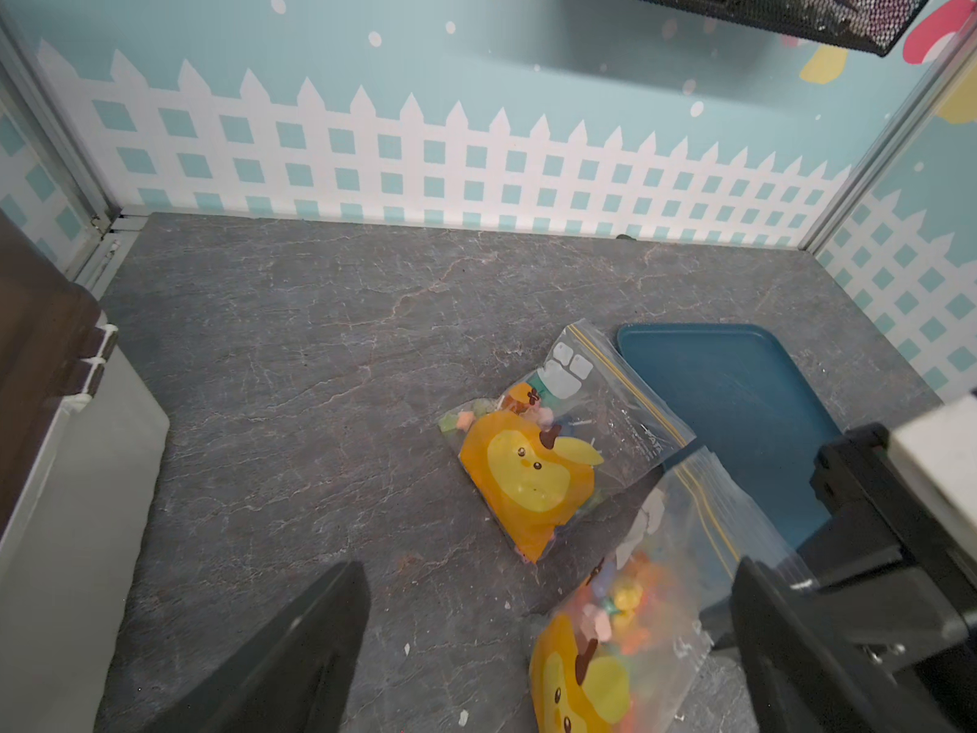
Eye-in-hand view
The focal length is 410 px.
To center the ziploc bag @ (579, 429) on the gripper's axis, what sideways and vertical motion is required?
right: 1.3 inches; down: 6.1 inches
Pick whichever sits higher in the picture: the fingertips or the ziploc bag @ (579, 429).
the ziploc bag @ (579, 429)
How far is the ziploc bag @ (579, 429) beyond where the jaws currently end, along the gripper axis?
10.6 inches
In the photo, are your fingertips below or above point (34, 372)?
below
